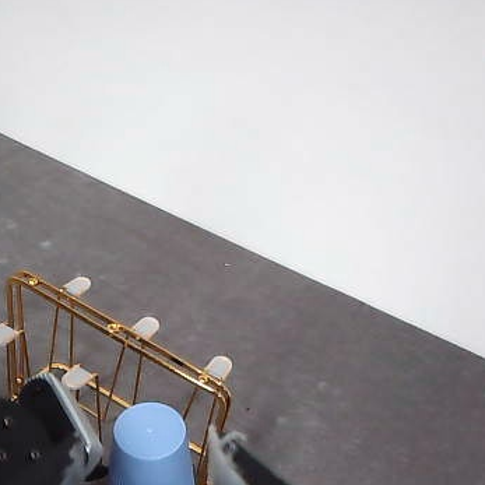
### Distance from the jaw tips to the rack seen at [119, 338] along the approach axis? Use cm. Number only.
39.2

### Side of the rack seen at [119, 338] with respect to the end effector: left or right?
left

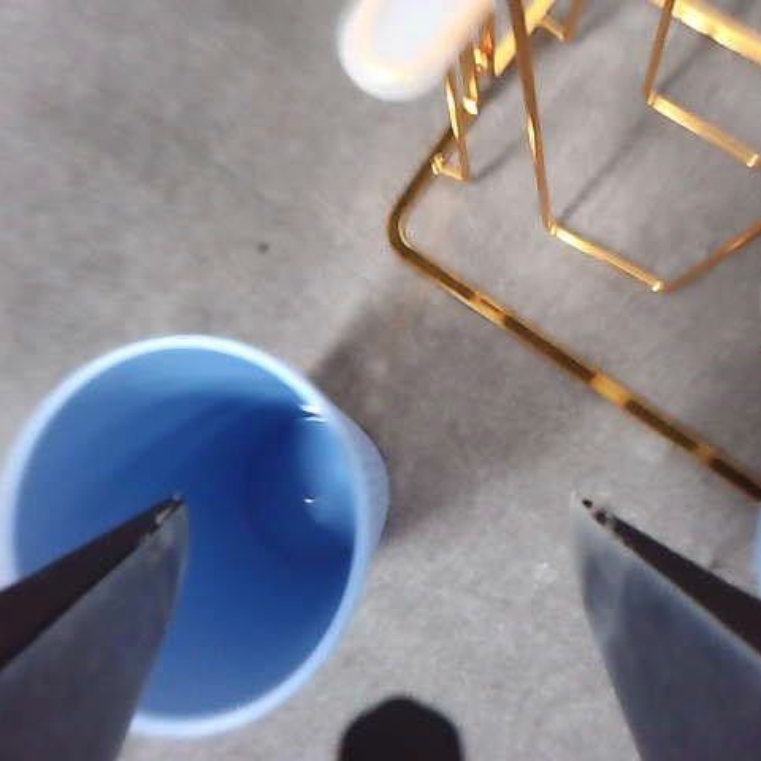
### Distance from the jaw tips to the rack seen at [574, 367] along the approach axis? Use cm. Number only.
11.5

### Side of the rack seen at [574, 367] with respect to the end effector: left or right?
right

